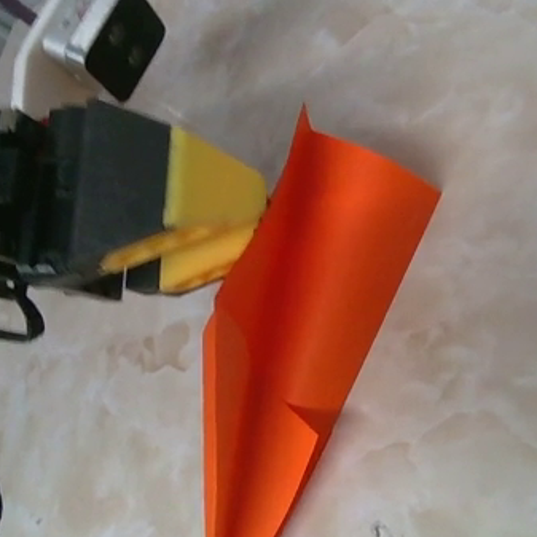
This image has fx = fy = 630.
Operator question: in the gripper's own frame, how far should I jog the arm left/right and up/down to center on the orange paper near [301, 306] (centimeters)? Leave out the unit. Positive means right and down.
0.2, 5.6
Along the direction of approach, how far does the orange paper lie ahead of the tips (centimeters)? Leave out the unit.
13.9
